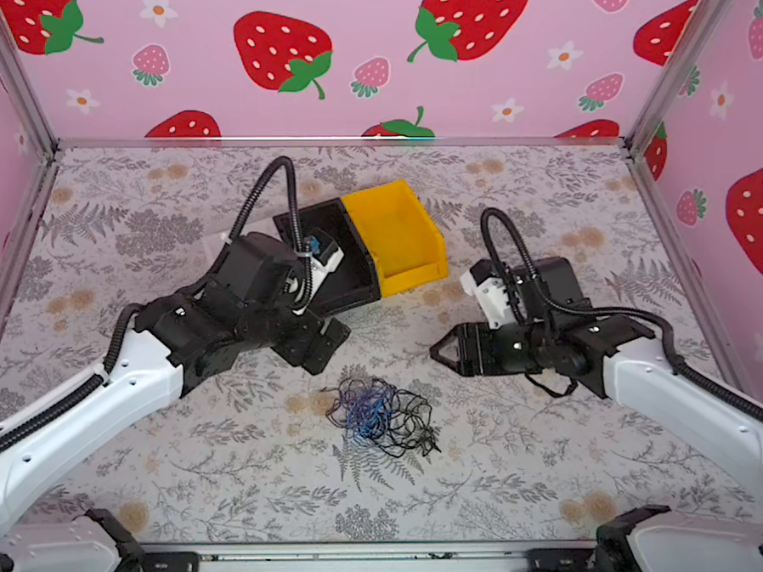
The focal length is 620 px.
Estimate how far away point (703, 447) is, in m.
0.519
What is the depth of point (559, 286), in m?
0.689
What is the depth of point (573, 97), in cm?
120.2
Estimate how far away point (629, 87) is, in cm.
117.7
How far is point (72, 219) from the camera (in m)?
1.119
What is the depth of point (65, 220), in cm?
111.2
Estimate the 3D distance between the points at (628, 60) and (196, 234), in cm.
84.0
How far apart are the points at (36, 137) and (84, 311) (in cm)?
41.6
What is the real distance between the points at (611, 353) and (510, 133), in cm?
72.5
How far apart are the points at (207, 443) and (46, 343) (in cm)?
30.7
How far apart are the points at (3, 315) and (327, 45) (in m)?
0.712
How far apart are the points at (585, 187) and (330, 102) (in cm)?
51.0
